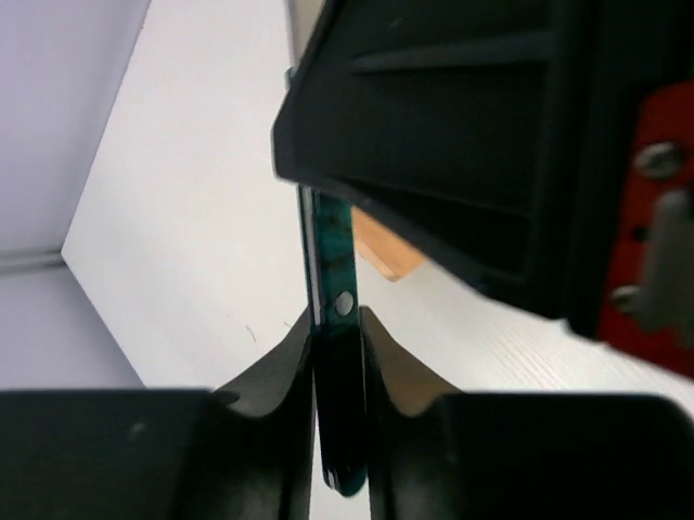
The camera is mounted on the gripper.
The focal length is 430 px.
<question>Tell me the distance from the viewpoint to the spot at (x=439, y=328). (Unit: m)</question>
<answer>0.342 meters.</answer>
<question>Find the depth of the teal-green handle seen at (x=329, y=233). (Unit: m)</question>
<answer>0.112 meters.</answer>
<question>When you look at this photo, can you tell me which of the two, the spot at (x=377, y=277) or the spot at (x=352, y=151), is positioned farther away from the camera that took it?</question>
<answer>The spot at (x=377, y=277).</answer>
